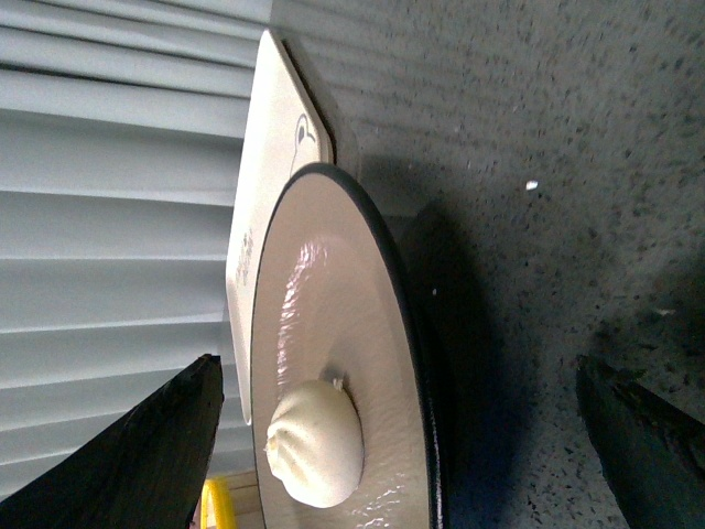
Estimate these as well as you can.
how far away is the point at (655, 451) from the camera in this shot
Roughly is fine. Around 0.08 metres.
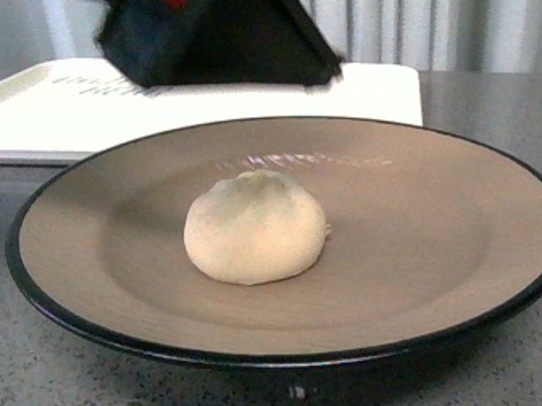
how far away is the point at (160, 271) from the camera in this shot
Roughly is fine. Around 0.29 metres.
